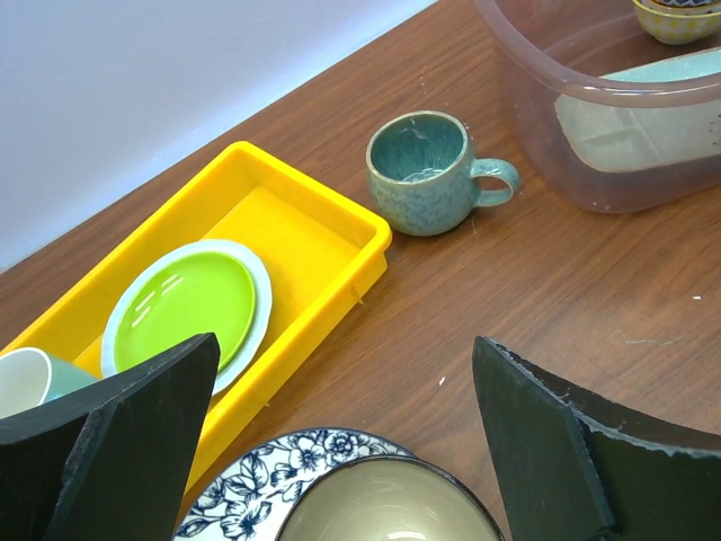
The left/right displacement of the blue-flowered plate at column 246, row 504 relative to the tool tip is 0.077 meters left.
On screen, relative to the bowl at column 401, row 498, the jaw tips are higher.
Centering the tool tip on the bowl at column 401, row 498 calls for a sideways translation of 0.028 meters right.
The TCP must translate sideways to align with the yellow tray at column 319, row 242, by 0.042 meters left.
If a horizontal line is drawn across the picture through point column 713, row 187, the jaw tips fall below it.
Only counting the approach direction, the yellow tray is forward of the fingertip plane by 0.259 meters.
